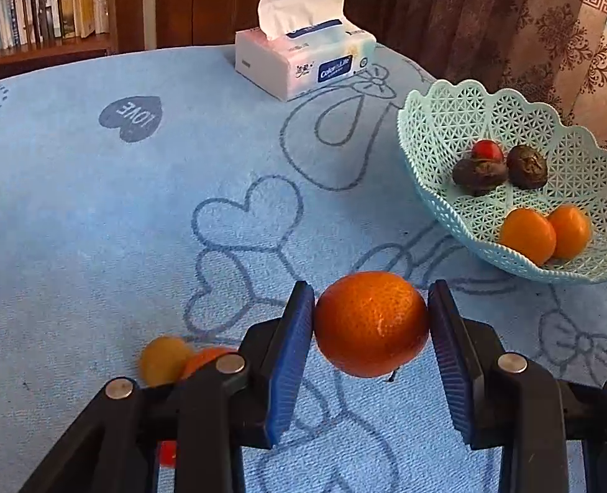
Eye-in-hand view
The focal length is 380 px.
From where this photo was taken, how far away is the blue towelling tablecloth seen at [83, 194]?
about 24.2 cm
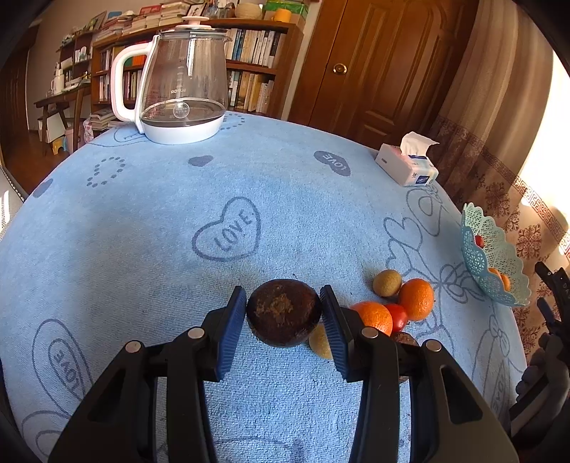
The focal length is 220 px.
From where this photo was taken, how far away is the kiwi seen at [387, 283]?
about 17.5 cm
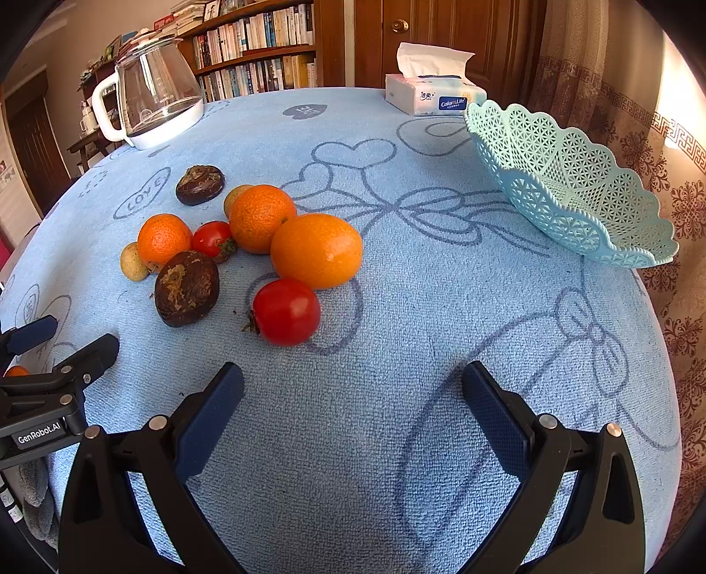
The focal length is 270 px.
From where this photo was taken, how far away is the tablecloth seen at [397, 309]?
about 12.8 cm
